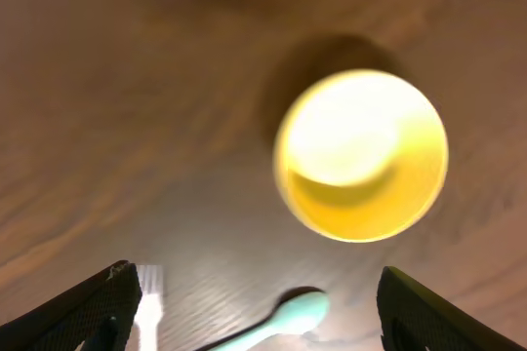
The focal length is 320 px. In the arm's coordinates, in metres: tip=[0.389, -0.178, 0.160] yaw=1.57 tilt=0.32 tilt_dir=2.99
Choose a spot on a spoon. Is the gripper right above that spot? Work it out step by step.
Spoon: pixel (280, 317)
Where the gripper would land: (244, 193)
Error right in the picture ≈ 0.032 m
Error up in the picture ≈ -0.111 m
Picture right, in the arm's axes = (cos(yaw), sin(yaw)) = (cos(1.57), sin(1.57)) = (0.001, 1.000)
Picture up, in the arm's axes = (-sin(yaw), cos(yaw)) = (-1.000, 0.001)
Move = error right × picture right + error up × picture up = 0.032 × (0.001, 1.000) + (-0.111) × (-1.000, 0.001) = (0.111, 0.032) m
New position = tip + move = (0.389, -0.178) + (0.111, 0.032) = (0.500, -0.146) m
Distance to move = √(0.111² + 0.032²) = 0.116 m
Lined up (within 0.02 m)? 0.116 ≥ 0.02, so no
